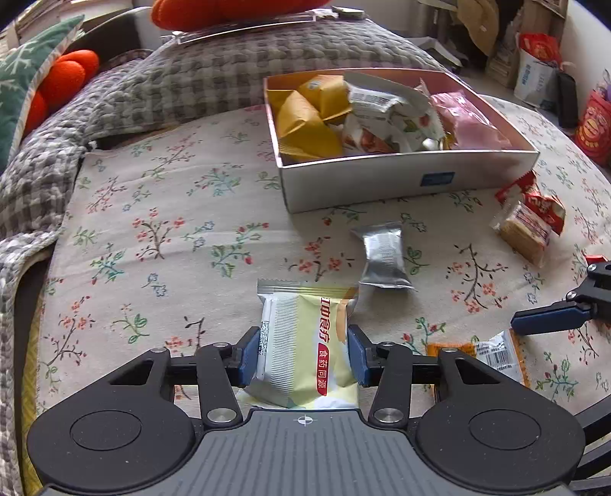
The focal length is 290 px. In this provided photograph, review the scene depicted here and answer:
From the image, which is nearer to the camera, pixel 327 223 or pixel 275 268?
pixel 275 268

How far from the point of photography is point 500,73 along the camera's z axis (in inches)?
47.53

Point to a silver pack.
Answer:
(383,255)

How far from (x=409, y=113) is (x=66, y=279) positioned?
0.33 meters

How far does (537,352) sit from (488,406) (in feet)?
0.48

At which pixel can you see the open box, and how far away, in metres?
(404, 183), 0.209 metres

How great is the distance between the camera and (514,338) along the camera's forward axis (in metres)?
0.15

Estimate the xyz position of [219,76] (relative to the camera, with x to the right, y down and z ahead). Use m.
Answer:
(-0.114, -0.245, 0.302)

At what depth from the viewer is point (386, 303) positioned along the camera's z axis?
0.18m

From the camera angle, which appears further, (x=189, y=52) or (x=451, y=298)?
(x=189, y=52)

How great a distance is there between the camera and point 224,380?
7.6 centimetres

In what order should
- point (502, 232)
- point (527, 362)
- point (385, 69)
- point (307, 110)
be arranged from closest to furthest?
point (527, 362), point (502, 232), point (307, 110), point (385, 69)

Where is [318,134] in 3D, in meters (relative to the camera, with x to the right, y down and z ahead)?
(0.009, -0.100, 0.205)

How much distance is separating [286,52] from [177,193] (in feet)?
0.80

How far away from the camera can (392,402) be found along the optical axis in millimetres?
64

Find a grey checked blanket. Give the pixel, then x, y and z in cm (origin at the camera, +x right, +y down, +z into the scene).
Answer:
(114, 103), at (-26.7, -22.2, 28.2)

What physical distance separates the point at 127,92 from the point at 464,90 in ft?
1.49

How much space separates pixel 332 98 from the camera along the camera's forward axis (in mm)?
225

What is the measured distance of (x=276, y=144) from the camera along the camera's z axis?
0.20 metres

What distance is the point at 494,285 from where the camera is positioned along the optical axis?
174 mm
